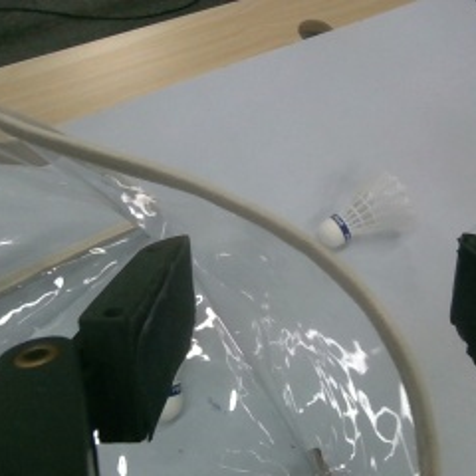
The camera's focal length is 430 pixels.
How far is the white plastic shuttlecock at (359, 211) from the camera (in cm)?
35.9
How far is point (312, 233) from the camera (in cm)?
38.5
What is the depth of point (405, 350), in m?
0.353
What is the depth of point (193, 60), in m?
0.463
